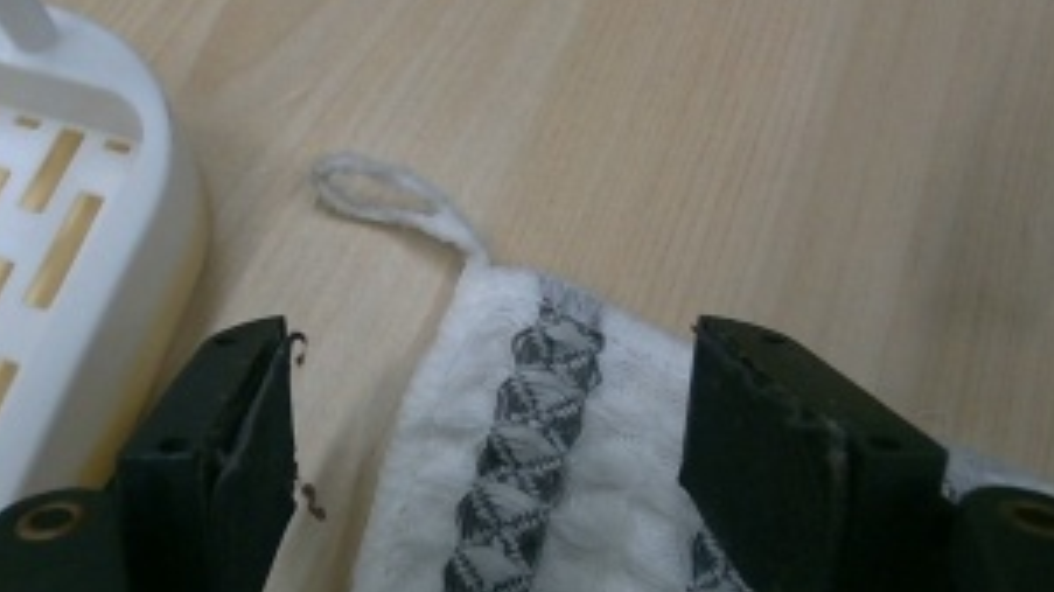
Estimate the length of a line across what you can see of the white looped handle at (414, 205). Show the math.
Actual size ≈ 3.1 cm
Opposite edges: (312, 168), (470, 226)
Apparent size = √((470 - 312)² + (226 - 168)²) = 168 px
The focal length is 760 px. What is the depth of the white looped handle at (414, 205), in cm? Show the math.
Distance from the camera = focal length × actual size / apparent size = 760 × 3.1 / 168 = 14.0 cm
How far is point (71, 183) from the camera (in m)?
0.13
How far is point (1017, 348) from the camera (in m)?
0.13
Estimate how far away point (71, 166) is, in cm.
13.1
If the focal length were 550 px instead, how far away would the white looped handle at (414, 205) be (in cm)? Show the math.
Distance from the camera = focal length × actual size / apparent size = 550 × 3.1 / 168 = 10.1 cm
